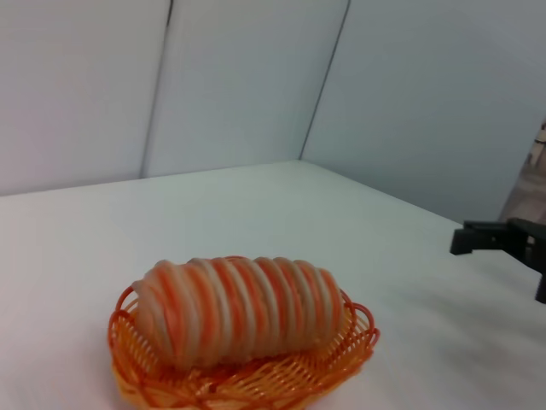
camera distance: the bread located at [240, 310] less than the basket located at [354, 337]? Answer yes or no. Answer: yes
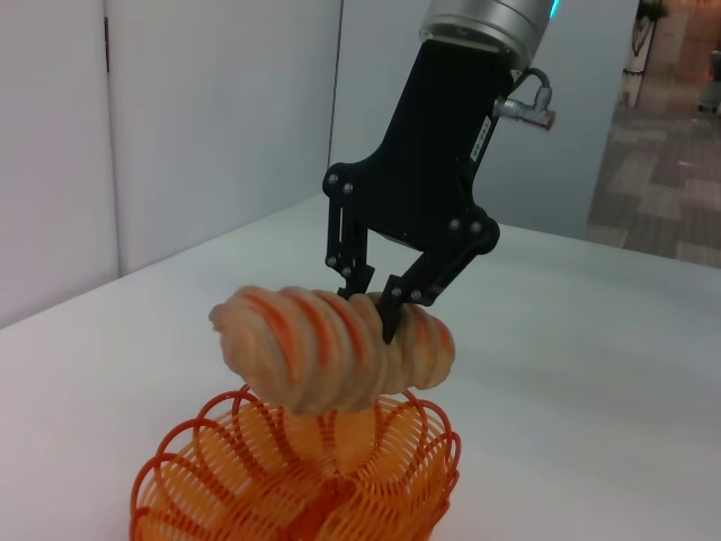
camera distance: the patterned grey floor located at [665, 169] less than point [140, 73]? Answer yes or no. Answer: no
